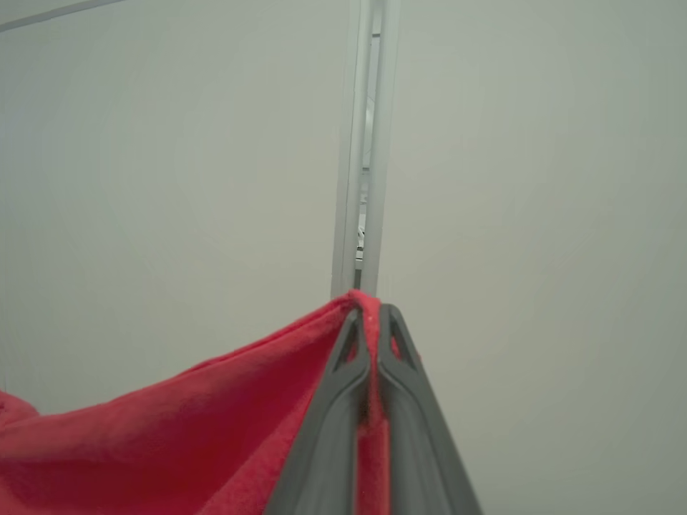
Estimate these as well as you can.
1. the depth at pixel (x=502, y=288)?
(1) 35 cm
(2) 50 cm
(2)
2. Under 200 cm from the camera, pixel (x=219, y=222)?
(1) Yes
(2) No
(1)
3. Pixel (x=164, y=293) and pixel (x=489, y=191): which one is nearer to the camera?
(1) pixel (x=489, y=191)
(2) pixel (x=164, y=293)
(1)
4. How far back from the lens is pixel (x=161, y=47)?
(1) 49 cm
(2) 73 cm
(2)
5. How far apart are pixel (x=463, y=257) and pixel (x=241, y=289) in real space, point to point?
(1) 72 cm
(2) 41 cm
(2)
